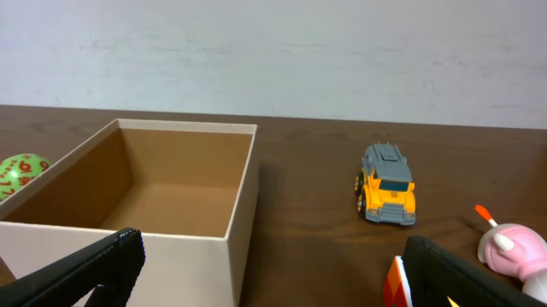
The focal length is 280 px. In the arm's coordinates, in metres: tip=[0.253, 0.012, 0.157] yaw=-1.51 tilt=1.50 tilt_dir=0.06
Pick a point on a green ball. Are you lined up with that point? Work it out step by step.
Green ball: at (26, 165)
Spot straight below the gripper: below the picture
Offset right in the picture ≈ -0.303 m
Offset up in the picture ≈ 0.218 m
Picture right, in the arm's axes = (cos(yaw), sin(yaw)) = (cos(-1.51), sin(-1.51)) = (0.061, -0.998)
Picture up, in the arm's axes = (-sin(yaw), cos(yaw)) = (0.998, 0.061)
Move = offset right × picture right + offset up × picture up = -0.303 × (0.061, -0.998) + 0.218 × (0.998, 0.061) = (0.199, 0.316) m
New position = tip + move = (0.253, 0.012) + (0.199, 0.316) = (0.452, 0.328) m
Distance to move = √(0.199² + 0.316²) = 0.373 m
Lined up (within 0.02 m)? 0.373 ≥ 0.02, so no
